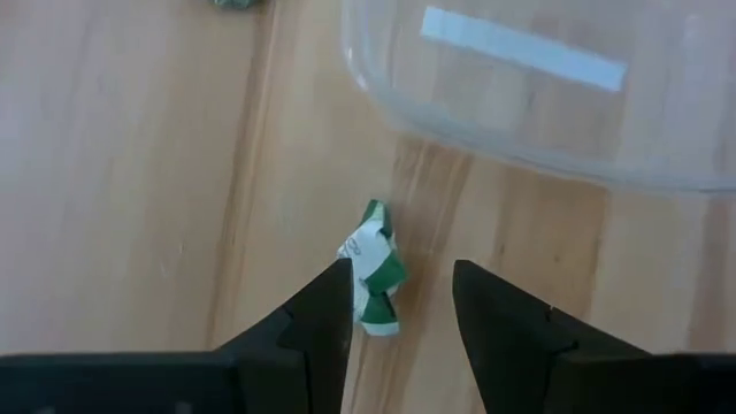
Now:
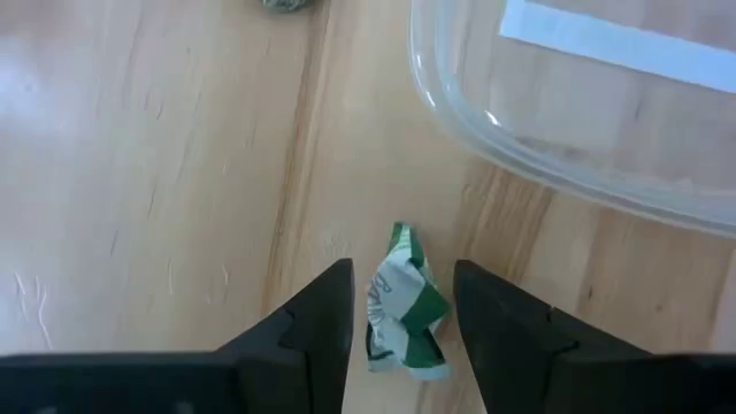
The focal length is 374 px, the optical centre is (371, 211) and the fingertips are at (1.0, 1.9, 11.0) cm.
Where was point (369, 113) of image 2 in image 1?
[310, 101]
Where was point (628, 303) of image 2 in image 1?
[532, 256]
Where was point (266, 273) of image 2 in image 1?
[220, 242]
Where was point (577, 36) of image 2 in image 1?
[483, 37]
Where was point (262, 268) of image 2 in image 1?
[216, 239]
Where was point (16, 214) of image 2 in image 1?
out of view
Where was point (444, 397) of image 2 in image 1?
[382, 350]
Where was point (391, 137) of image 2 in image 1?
[330, 121]
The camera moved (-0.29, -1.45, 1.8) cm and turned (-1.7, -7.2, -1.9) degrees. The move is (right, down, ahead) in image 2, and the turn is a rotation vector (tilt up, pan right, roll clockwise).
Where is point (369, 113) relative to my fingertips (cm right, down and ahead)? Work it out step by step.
Same point in image 1: (310, 101)
Lens distortion: small
With the camera's turn undone = (310, 101) rotated by (1.7, 7.2, 1.9) degrees = (361, 89)
Disparity in y = 89 - 113 = -24 px
Pixels from centre = 89 - 211 = -122 px
Depth = (focal length * move down - pixels from centre * move ahead) / disparity = (374 * (-1.45) - (-122) * 1.8) / (-24) = (-542.3 - (-219.6)) / (-24) = -322.7 / (-24) = 13.4 cm
Right of the camera = (x - centre x) * depth / focal length = (369 - 371) * 13.4 / 374 = -0.1 cm
Down from the camera = (y - centre y) * depth / focal length = (113 - 211) * 13.4 / 374 = -3.5 cm
Offset = (right, down, depth) - fingertips = (-0.1, -3.5, 13.4) - (1.0, 1.9, 11.0) = (-1.1, -5.4, 2.4) cm
Would the fingertips close on that exact spot? no
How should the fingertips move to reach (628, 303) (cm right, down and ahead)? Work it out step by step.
Same point in image 1: (532, 256)
Lens distortion: small
With the camera's turn undone = (532, 256) rotated by (1.7, 7.2, 1.9) degrees = (589, 254)
Disparity in y = 254 - 303 = -49 px
Pixels from centre = 254 - 211 = 43 px
Depth = (focal length * move down - pixels from centre * move ahead) / disparity = (374 * (-1.45) - 43 * 1.8) / (-49) = (-542.3 - 77.4) / (-49) = -619.7 / (-49) = 12.6 cm
Right of the camera = (x - centre x) * depth / focal length = (628 - 371) * 12.6 / 374 = 8.7 cm
Down from the camera = (y - centre y) * depth / focal length = (303 - 211) * 12.6 / 374 = 3.1 cm
Offset = (right, down, depth) - fingertips = (8.7, 3.1, 12.6) - (1.0, 1.9, 11.0) = (7.7, 1.2, 1.6) cm
Would the fingertips close on that exact spot? no
